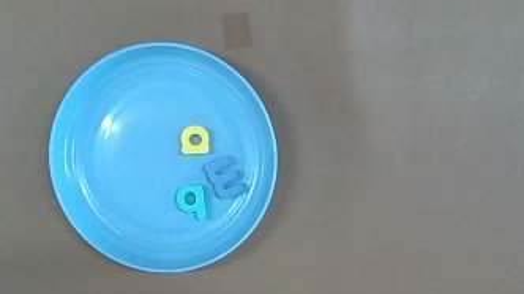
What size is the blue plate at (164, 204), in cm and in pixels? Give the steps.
Real size ≈ 19.7 cm
Edge pixels: (163, 43), (163, 271)
Size in the image = 271 − 43 = 228 px
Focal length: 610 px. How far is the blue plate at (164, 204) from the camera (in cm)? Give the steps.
Distance = focal length × real size ÷ size in the image = 610 × 19.7 ÷ 228 = 52.7 cm
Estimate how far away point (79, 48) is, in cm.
53.6
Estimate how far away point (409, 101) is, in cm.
54.5
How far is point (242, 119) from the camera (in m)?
0.538
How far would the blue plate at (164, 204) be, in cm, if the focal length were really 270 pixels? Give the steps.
Distance = focal length × real size ÷ size in the image = 270 × 19.7 ÷ 228 = 23.3 cm
